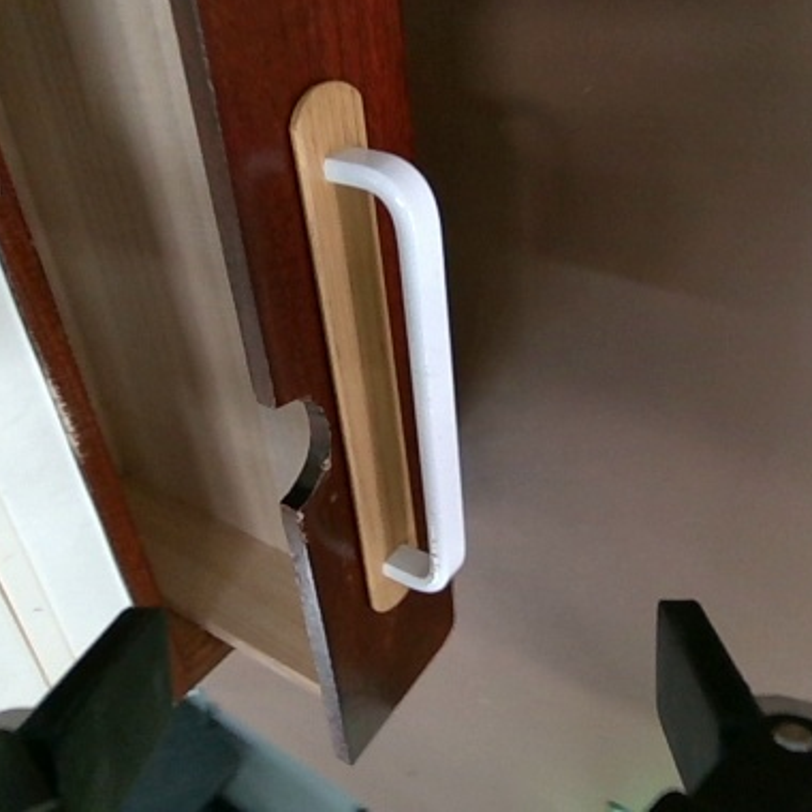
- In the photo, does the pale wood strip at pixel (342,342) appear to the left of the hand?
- Yes.
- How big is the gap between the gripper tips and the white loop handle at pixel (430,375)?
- The separation between the fingertips and the white loop handle at pixel (430,375) measures 11 cm.
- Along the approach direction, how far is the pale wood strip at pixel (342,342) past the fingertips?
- The approach-axis offset between the TCP and the pale wood strip at pixel (342,342) is 11 cm.
